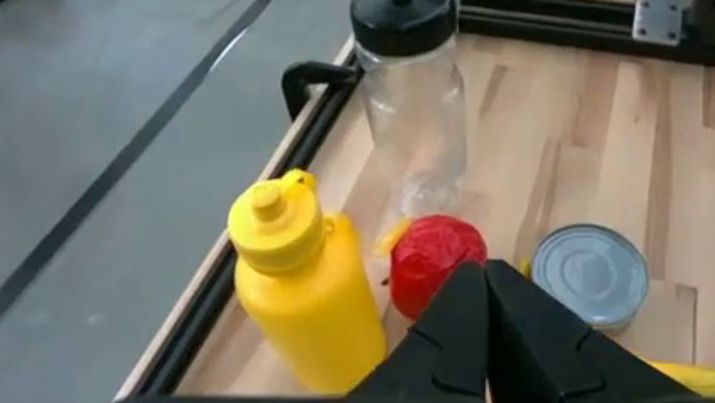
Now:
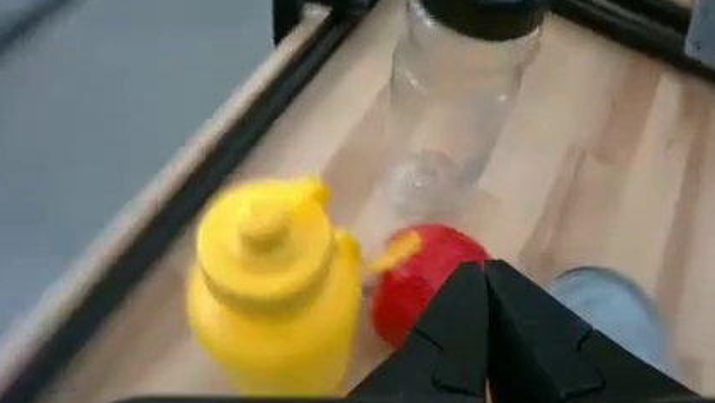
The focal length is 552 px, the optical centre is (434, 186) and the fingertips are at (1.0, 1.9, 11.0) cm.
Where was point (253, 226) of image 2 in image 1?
[258, 200]
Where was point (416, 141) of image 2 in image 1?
[413, 166]
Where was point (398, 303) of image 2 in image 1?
[404, 278]
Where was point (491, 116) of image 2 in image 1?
[447, 117]
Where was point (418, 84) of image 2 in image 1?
[384, 106]
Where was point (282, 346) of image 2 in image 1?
[305, 298]
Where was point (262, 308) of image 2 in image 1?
[278, 261]
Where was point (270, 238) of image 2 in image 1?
[271, 206]
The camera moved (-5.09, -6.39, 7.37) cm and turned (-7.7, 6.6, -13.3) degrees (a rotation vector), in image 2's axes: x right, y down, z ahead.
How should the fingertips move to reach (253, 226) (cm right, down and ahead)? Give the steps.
Same point in image 1: (258, 200)
Lens distortion: small
Corrected for the turn = (258, 200) rotated by (7.7, -6.6, 13.3) degrees = (194, 74)
Disparity in y = 74 - 226 = -152 px
Pixels from centre = 74 - 186 = -112 px
Depth = (focal length * move down - pixels from centre * move ahead) / disparity = (552 * (-6.39) - (-112) * 7.37) / (-152) = (-3527.28 - (-825.44)) / (-152) = -2701.84 / (-152) = 17.8 cm
Right of the camera = (x - centre x) * depth / focal length = (253 - 434) * 17.8 / 552 = -5.8 cm
Down from the camera = (y - centre y) * depth / focal length = (226 - 186) * 17.8 / 552 = 1.3 cm
Offset = (right, down, depth) - fingertips = (-5.8, 1.3, 17.8) - (1.0, 1.9, 11.0) = (-6.8, -0.6, 6.8) cm
Is that point where the fingertips would close? no
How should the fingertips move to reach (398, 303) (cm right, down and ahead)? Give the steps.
Same point in image 1: (404, 278)
Lens distortion: small
Corrected for the turn = (404, 278) rotated by (7.7, -6.6, 13.3) degrees = (329, 188)
Disparity in y = 188 - 303 = -115 px
Pixels from centre = 188 - 186 = 2 px
Depth = (focal length * move down - pixels from centre * move ahead) / disparity = (552 * (-6.39) - 2 * 7.37) / (-115) = (-3527.28 - 14.74) / (-115) = -3542.02 / (-115) = 30.8 cm
Right of the camera = (x - centre x) * depth / focal length = (398 - 434) * 30.8 / 552 = -2.0 cm
Down from the camera = (y - centre y) * depth / focal length = (303 - 186) * 30.8 / 552 = 6.5 cm
Offset = (right, down, depth) - fingertips = (-2.0, 6.5, 30.8) - (1.0, 1.9, 11.0) = (-3.0, 4.6, 19.8) cm
Is that point where the fingertips would close? no
